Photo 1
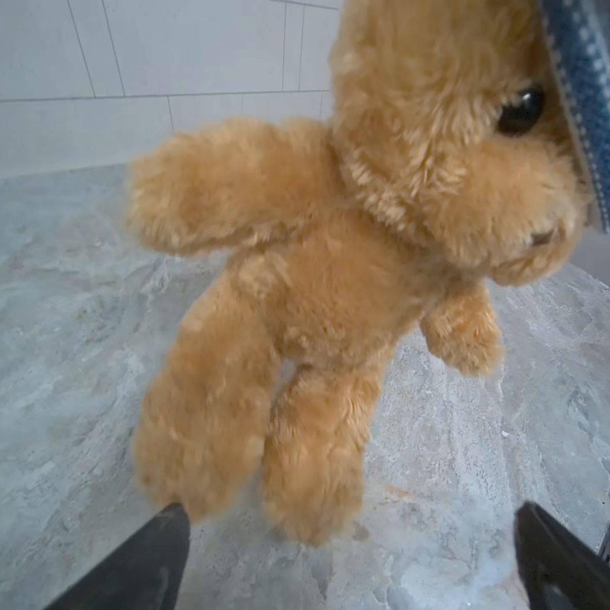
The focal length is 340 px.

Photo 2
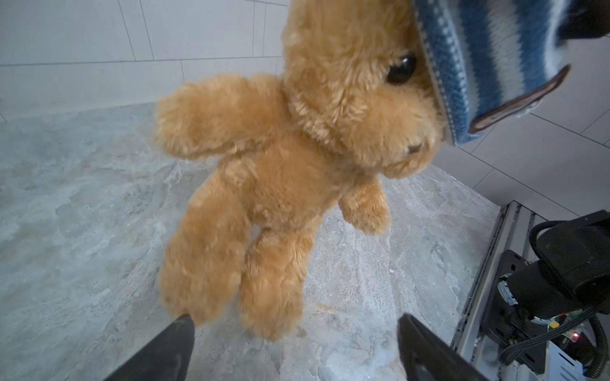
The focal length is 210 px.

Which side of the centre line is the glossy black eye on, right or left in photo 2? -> Right
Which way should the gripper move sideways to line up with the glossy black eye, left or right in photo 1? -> Right
